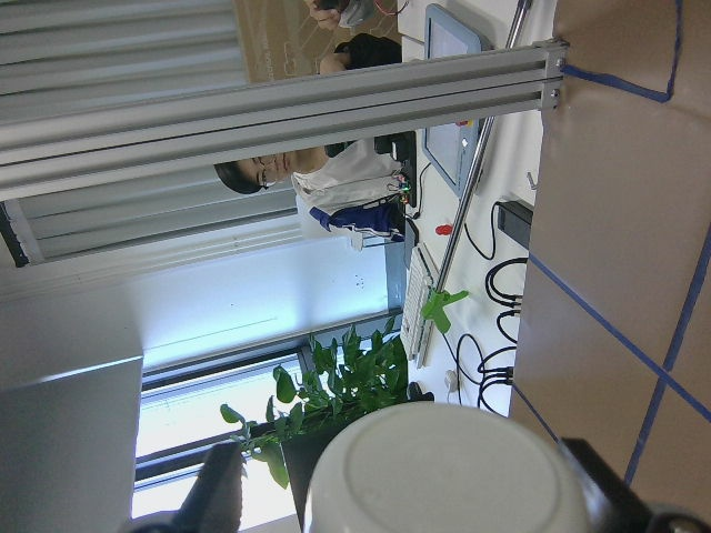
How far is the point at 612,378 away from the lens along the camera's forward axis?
1.883ft

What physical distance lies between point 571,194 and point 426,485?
20.34 inches

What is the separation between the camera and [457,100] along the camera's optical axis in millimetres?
514

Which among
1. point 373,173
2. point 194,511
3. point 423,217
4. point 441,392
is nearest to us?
point 194,511

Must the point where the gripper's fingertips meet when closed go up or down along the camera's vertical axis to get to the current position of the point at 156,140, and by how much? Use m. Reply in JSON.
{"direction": "up", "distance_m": 0.166}

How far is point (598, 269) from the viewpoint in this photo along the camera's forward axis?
557 millimetres

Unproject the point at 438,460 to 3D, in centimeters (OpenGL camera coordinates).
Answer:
(2.0, -4.9, -13.1)

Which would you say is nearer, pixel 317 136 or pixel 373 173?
pixel 317 136

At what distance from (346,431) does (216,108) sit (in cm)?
38.1

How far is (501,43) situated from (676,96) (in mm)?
410

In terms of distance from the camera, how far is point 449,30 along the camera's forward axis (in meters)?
0.852

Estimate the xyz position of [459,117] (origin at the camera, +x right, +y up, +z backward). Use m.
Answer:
(0.103, 0.152, -0.524)

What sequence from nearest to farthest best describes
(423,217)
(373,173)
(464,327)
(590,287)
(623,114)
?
(623,114), (590,287), (464,327), (423,217), (373,173)

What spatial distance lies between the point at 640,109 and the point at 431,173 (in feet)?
2.294

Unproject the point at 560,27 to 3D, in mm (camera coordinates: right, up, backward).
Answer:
(206, 243, -524)

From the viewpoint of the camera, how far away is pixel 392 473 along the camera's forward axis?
128 mm

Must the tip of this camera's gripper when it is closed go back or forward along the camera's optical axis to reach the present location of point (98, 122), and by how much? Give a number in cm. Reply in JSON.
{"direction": "forward", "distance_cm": 26.7}

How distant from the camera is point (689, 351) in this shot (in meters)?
0.460

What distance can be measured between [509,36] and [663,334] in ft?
1.426

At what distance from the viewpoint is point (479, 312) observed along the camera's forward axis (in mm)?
1063

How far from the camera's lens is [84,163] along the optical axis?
1.422 ft

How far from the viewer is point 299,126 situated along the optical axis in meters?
0.482

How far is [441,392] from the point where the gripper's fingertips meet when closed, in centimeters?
130.3

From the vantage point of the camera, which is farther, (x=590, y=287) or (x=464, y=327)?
(x=464, y=327)

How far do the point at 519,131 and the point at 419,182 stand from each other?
0.465m

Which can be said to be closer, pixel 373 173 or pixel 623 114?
pixel 623 114

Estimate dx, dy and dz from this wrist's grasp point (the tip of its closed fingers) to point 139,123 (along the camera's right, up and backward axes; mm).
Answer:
(-196, 178, -275)
